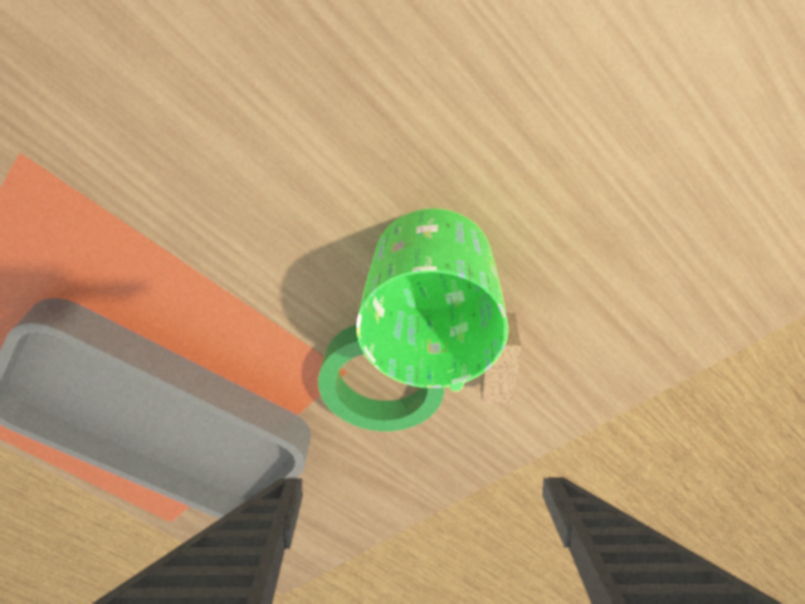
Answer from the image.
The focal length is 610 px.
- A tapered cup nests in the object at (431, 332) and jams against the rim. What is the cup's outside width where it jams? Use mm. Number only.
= 91
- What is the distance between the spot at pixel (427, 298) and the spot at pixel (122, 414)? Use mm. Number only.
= 305
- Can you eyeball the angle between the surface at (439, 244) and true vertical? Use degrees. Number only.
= 2
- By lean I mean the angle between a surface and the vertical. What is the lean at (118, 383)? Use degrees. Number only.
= 90
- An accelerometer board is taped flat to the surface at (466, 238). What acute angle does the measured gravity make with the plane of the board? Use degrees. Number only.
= 3
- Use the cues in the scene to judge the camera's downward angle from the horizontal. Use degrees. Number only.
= 54
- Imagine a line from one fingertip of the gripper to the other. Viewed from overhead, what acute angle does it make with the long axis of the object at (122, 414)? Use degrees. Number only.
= 35
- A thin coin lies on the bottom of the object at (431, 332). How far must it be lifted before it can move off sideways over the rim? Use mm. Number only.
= 80
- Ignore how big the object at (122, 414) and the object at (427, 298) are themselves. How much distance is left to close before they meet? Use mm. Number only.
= 160
